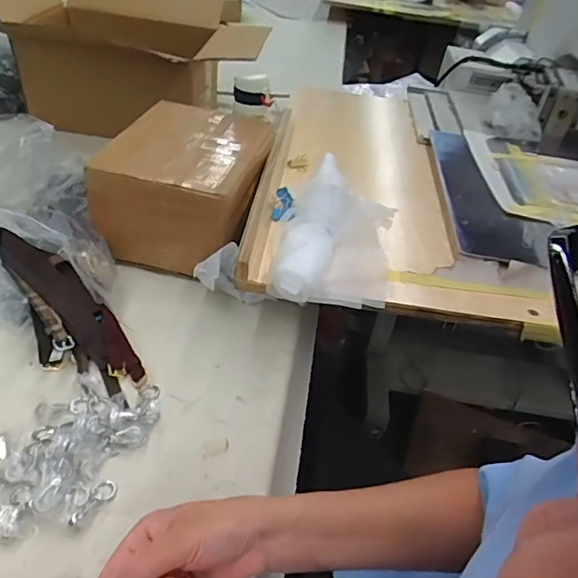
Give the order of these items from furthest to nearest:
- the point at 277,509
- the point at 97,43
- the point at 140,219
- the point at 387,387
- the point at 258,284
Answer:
the point at 387,387 → the point at 97,43 → the point at 140,219 → the point at 258,284 → the point at 277,509

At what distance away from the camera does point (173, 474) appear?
54.4 cm

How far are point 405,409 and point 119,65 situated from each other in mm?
1190

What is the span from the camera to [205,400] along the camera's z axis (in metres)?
0.61

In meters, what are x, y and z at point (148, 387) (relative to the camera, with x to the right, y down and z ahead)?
(-0.166, 0.117, 0.623)

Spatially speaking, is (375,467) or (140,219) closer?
(140,219)

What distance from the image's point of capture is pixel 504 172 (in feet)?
3.27

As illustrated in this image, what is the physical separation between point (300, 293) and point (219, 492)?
0.765 feet

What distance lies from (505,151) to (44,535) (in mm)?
1026

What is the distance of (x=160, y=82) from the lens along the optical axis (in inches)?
41.79

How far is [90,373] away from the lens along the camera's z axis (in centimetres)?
62.3

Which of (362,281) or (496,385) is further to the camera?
(496,385)

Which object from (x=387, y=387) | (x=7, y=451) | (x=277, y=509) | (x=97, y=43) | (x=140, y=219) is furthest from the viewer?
(x=387, y=387)

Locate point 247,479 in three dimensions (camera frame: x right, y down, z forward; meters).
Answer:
(-0.043, 0.197, 0.544)

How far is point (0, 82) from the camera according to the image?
3.764ft

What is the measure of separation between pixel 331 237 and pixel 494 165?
1.614ft

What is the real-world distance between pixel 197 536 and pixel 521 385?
58.80 inches

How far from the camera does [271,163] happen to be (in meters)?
0.88

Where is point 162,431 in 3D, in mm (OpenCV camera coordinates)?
(-139, 157, 580)

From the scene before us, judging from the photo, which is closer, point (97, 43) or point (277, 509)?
point (277, 509)

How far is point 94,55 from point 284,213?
1.909 ft

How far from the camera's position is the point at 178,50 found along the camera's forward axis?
1275mm

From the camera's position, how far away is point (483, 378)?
1.64 m
